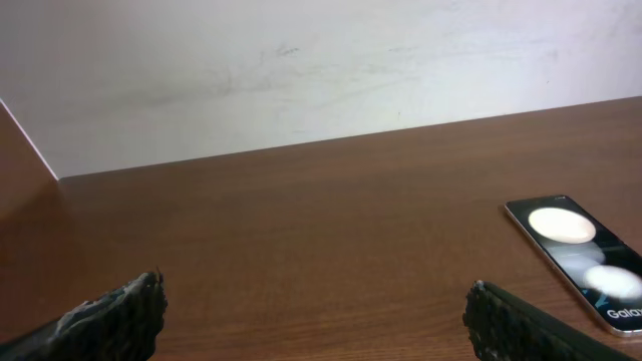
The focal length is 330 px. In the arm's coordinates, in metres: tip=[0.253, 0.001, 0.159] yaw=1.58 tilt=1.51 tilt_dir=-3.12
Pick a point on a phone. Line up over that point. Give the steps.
Phone: pixel (598, 264)
Going straight down, the gripper lands: below the picture
Gap right in the picture ≈ 0.220 m
Gap up in the picture ≈ 0.145 m
Picture right, in the arm's axes = (cos(yaw), sin(yaw)) = (cos(1.58), sin(1.58)) = (-0.009, 1.000)
Picture up, in the arm's axes = (-sin(yaw), cos(yaw)) = (-1.000, -0.009)
Move = gap right · picture right + gap up · picture up = 0.220 · (-0.009, 1.000) + 0.145 · (-1.000, -0.009) = (-0.147, 0.219) m
Target = tip + move = (0.253, 0.001) + (-0.147, 0.219) = (0.106, 0.220) m
Distance to move = √((-0.147)² + 0.219²) = 0.264 m
Lined up before the move (within 0.02 m)? 0.264 ≥ 0.02, so no
